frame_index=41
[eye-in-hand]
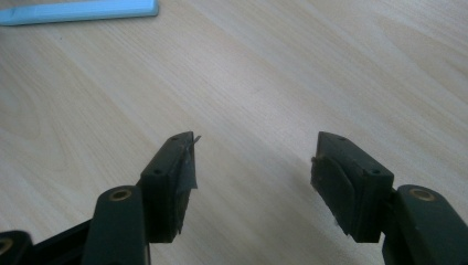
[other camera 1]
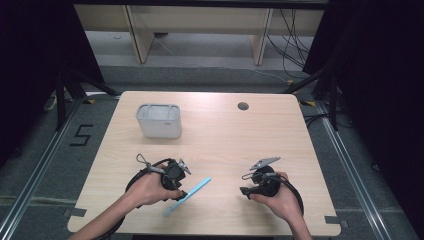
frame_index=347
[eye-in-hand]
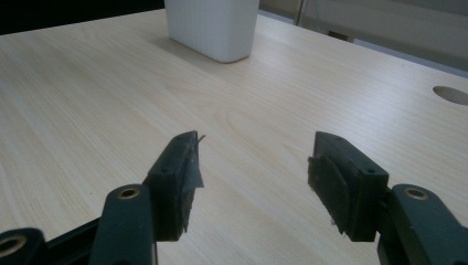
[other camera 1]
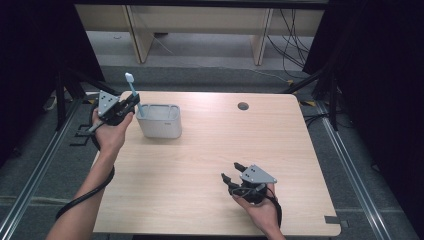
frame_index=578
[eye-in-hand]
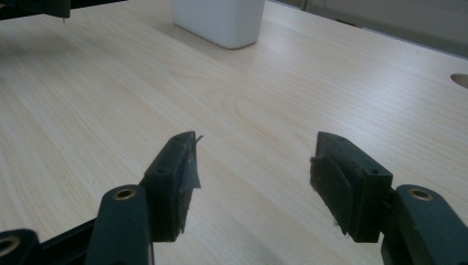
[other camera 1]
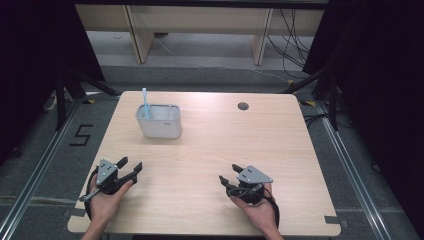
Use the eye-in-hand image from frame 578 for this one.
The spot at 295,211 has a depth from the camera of 159 millimetres.
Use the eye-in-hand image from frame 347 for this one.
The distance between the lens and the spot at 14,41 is 343 millimetres.
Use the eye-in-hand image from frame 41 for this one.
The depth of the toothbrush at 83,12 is 162 millimetres.
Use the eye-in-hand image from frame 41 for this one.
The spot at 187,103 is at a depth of 144 millimetres.
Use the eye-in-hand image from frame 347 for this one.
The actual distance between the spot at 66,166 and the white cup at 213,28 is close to 232 millimetres.
